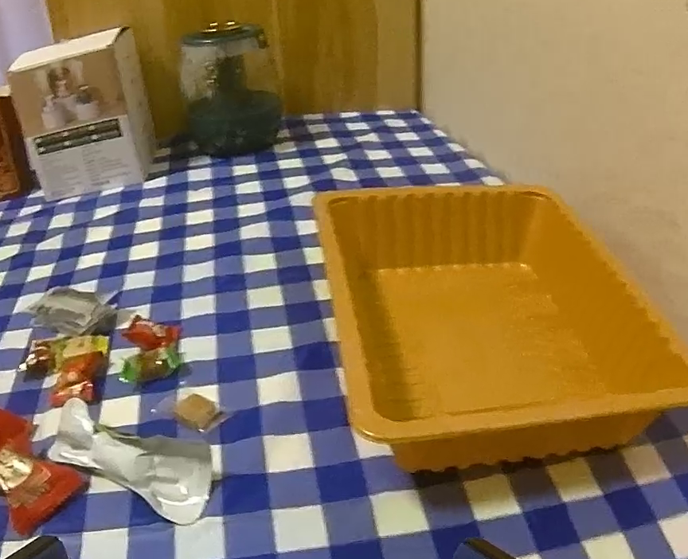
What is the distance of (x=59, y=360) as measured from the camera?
1.388 ft

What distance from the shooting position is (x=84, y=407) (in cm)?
35.0

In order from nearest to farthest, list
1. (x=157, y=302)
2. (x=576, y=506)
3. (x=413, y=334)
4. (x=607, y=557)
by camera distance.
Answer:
(x=607, y=557), (x=576, y=506), (x=413, y=334), (x=157, y=302)

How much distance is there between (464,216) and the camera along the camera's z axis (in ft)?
1.687

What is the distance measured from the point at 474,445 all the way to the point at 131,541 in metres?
0.199

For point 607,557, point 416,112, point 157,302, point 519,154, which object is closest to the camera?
point 607,557

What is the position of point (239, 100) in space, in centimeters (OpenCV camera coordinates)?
(-12.6, -23.2, 73.1)

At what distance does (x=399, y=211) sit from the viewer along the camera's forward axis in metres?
0.507

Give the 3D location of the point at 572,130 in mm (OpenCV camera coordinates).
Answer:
(221, -150, 536)

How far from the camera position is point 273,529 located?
0.302m

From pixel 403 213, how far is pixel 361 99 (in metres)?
0.443

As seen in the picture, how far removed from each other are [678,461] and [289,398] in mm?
269

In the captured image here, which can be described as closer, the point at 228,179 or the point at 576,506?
the point at 576,506

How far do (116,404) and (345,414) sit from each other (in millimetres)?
160

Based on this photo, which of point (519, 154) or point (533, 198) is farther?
point (519, 154)

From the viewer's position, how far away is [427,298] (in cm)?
48.7

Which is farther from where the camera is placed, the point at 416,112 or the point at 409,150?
the point at 416,112

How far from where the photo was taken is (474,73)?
71.5 centimetres

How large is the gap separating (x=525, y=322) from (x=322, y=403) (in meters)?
0.181

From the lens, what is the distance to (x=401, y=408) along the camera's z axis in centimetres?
38.1

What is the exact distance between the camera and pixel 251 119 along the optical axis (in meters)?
0.740

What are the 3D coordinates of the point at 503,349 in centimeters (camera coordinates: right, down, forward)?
(11.9, 4.8, 43.1)

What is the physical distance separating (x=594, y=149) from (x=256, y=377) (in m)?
0.364
